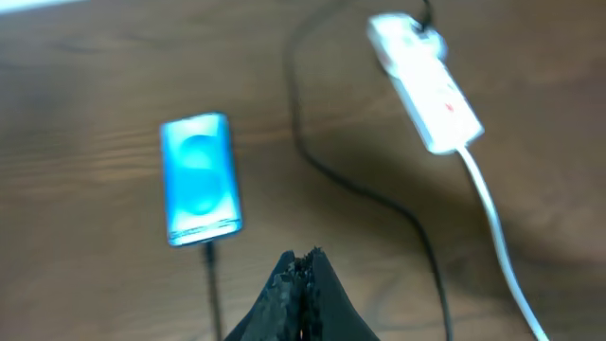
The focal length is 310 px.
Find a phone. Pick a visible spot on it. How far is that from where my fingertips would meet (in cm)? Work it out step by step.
Where the fingertips would meet: pixel (299, 282), depth: about 9.5 cm
Phone: pixel (201, 181), depth: about 34.6 cm
Ahead = object depth - fingertip depth = 34.6 - 9.5 = 25.1 cm
Right of the fingertips: about -11.1 cm
Down from the fingertips: about -2.1 cm
Straight-line distance = sqrt(ahead^2 + right^2 + down^2) = sqrt(25.1^2 + (-11.1)^2 + (-2.1)^2) = 27.5 cm
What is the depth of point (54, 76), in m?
0.45
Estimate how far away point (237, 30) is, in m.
0.46
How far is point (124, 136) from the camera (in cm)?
39.8
